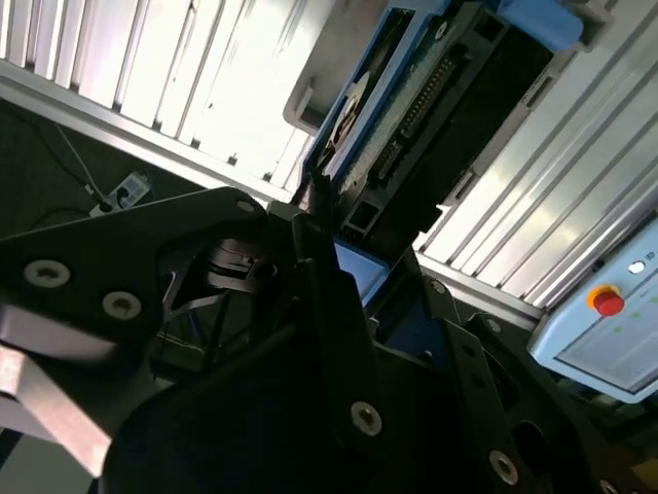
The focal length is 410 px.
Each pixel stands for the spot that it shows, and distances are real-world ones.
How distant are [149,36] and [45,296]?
37.6 cm

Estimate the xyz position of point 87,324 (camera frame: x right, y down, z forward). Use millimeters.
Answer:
(-36, 12, 60)

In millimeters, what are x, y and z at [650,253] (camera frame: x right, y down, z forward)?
(363, 10, 452)

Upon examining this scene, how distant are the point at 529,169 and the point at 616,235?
0.15 m

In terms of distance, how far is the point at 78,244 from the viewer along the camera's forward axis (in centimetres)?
7.2

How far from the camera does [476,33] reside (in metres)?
0.09

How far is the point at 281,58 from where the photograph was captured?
1.223 feet

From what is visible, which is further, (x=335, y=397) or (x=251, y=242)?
(x=251, y=242)

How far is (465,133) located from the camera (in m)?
0.10

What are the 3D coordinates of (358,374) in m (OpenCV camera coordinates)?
(0.005, 0.023, 0.071)

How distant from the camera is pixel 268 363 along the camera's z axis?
74 mm

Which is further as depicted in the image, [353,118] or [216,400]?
[353,118]

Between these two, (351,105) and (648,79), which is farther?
(648,79)

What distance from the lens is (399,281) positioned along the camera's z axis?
131 mm

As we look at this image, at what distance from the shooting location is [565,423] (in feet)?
0.29

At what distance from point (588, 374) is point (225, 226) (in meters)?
0.63

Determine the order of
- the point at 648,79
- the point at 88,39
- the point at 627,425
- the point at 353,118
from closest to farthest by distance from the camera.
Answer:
1. the point at 353,118
2. the point at 88,39
3. the point at 648,79
4. the point at 627,425

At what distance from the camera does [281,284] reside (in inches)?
4.22

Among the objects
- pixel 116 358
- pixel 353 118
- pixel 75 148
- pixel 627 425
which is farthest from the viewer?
pixel 627 425

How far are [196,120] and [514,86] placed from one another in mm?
361

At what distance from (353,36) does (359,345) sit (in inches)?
13.66

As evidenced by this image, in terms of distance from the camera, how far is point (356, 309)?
87mm

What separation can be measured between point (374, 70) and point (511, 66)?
84mm
